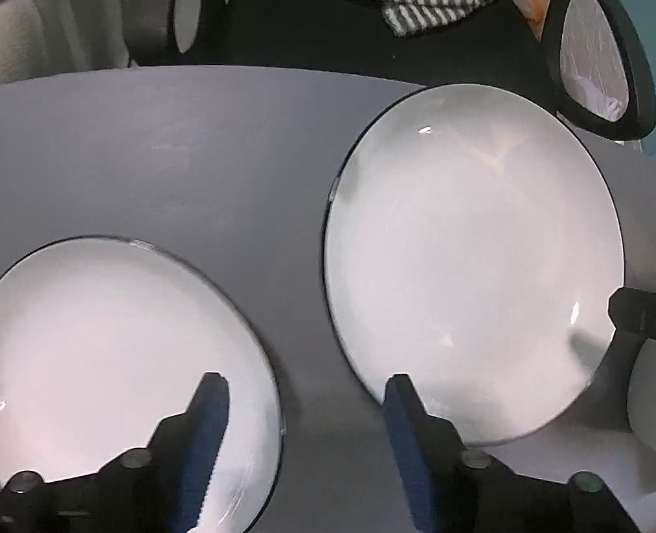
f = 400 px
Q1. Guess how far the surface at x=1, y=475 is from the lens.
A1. Approximately 130 millimeters

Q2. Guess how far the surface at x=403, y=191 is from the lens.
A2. Approximately 175 millimeters

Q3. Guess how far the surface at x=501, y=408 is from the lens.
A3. Approximately 175 millimeters

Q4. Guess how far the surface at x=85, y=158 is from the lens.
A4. Approximately 179 millimeters

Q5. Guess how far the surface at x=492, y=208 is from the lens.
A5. Approximately 190 millimeters

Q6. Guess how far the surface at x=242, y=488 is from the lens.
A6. Approximately 154 millimeters

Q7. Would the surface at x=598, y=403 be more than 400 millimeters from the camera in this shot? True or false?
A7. False

